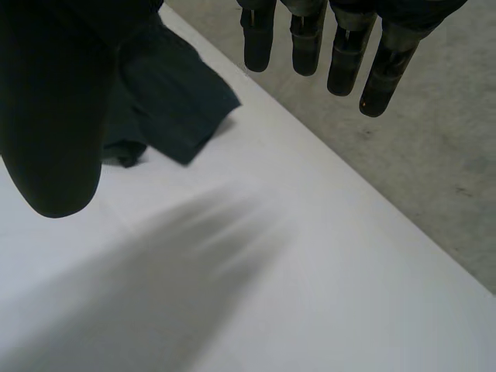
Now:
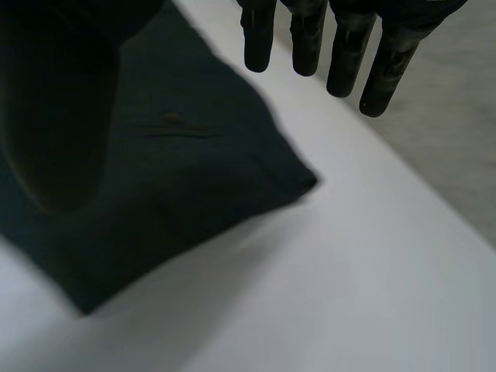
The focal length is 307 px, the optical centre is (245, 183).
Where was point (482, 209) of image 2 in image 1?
[453, 233]
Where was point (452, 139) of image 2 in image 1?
[420, 166]
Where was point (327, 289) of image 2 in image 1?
[323, 338]
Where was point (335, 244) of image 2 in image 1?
[325, 284]
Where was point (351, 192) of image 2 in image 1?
[332, 225]
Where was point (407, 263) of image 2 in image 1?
[395, 297]
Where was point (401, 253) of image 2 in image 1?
[388, 287]
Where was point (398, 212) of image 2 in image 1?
[379, 242]
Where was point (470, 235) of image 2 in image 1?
[445, 259]
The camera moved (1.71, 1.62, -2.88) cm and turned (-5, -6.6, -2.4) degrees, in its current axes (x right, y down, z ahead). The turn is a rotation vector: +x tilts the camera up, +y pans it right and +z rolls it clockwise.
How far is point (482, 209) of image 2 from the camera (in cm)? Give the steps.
Match in image 1: (453, 233)
Lens distortion: small
Without the rotation = (453, 233) rotated by (5, 6.6, 2.4) degrees = (504, 219)
Disparity in x = 504 - 482 = 22 px
Pixels from centre = 504 - 245 = 259 px
Depth = (focal length * move right - pixels from centre * move ahead) / disparity = (307 * 1.71 - 259 * (-2.88)) / 22 = (524.97 - (-745.92)) / 22 = 1270.89 / 22 = 57.8 cm
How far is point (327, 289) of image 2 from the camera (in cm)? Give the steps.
Match in image 1: (323, 338)
Lens distortion: small
Without the rotation = (323, 338) rotated by (5, 6.6, 2.4) degrees = (352, 314)
Disparity in x = 352 - 327 = 25 px
Pixels from centre = 352 - 245 = 107 px
Depth = (focal length * move right - pixels from centre * move ahead) / disparity = (307 * 1.71 - 107 * (-2.88)) / 25 = (524.97 - (-308.16)) / 25 = 833.13 / 25 = 33.3 cm
